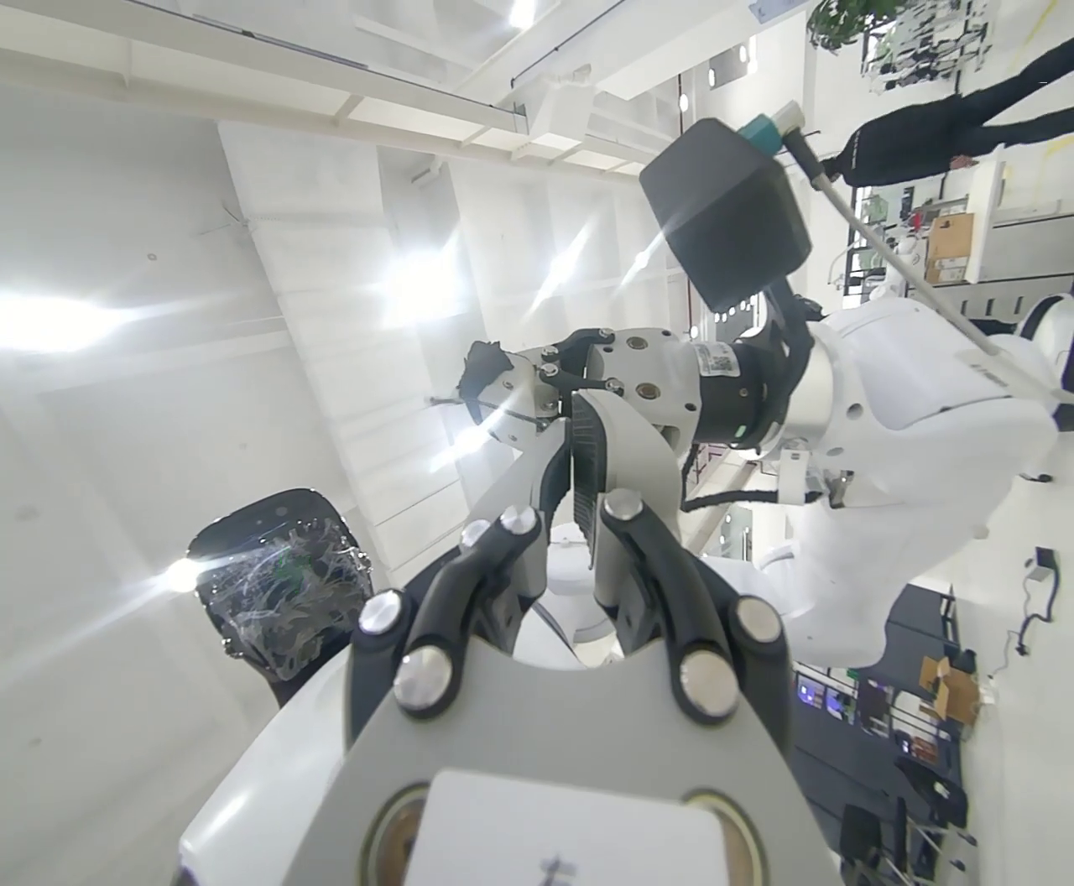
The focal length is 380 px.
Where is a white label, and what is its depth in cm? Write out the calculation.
Location: (487, 829)
Endpoints: (420, 828), (720, 828)
Size in pixels = 720 − 420 = 300 px
Real size ≈ 3.7 cm
Depth = focal length × real size / size in pixels = 380 × 3.7 / 300 = 4.7 cm
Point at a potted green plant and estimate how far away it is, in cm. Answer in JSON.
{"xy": [836, 23], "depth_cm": 363.1}
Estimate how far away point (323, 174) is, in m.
4.500
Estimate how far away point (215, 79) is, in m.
3.502
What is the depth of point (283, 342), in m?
4.623
